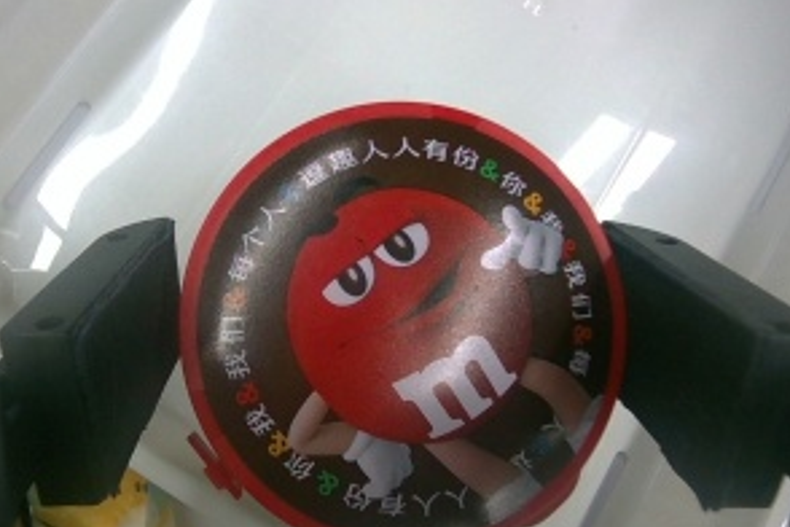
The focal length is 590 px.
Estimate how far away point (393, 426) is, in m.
0.08
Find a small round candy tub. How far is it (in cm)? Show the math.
Position in the image: (399, 326)
Endpoints: (184, 329), (622, 329)
Apparent size = 622 - 184 = 438 px
True size ~ 6.0 cm
Depth = focal length * true size / apparent size = 590 * 6.0 / 438 = 8.1 cm
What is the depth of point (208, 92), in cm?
16.0
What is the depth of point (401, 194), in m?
0.08
